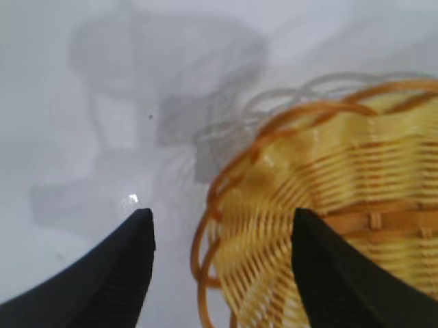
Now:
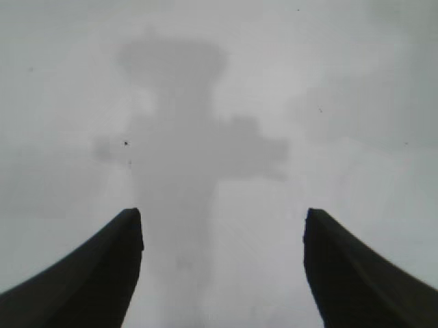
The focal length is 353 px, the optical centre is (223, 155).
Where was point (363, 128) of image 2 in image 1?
out of view
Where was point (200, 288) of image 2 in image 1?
out of view
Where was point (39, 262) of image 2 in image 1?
out of view
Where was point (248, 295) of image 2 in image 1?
out of view
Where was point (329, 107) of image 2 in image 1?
out of view
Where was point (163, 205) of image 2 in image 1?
out of view
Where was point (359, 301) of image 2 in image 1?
on the gripper
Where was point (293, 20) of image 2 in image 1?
out of view
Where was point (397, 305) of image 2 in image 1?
on the gripper
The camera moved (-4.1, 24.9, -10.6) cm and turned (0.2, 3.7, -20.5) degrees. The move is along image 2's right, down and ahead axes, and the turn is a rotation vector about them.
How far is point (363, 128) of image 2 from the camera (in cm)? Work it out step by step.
In image 1: out of view, so can't triangulate
Depth ≈ 31.5 cm
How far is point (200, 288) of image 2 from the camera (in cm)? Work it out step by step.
In image 1: out of view, so can't triangulate
Depth ≈ 35.2 cm
